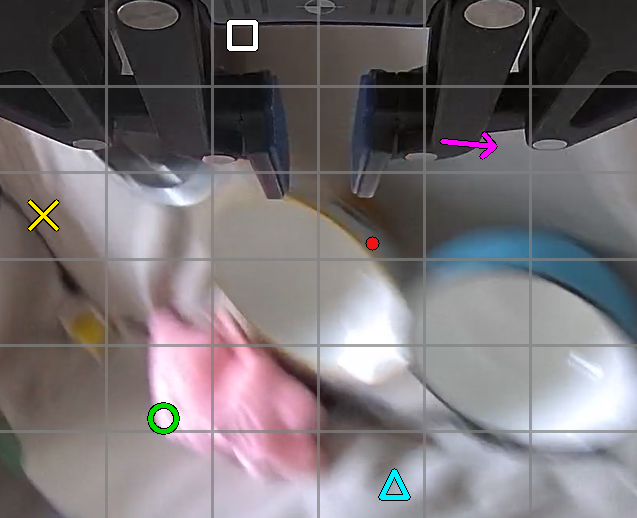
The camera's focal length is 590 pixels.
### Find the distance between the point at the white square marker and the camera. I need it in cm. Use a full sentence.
From where the picture was taken, the point at the white square marker is about 34.5cm away.

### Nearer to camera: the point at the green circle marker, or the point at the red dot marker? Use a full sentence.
Looking at the point at the green circle marker and the point at the red dot marker, the camera sits closer to the point at the red dot marker.

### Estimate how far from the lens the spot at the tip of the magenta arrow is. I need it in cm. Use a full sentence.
In this image, the depth of the spot at the tip of the magenta arrow is roughly 30.2cm.

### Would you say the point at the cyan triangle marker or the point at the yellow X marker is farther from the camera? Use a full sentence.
In terms of distance to the camera, between the point at the cyan triangle marker and the point at the yellow X marker the larger belongs to the point at the yellow X marker.

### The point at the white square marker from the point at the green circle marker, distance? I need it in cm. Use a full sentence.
A straight line from the point at the white square marker to the point at the green circle marker would be 47.7cm long.

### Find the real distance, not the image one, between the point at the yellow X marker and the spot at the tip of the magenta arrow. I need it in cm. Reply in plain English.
Straight-line distance, the point at the yellow X marker to the spot at the tip of the magenta arrow: 61.9cm.

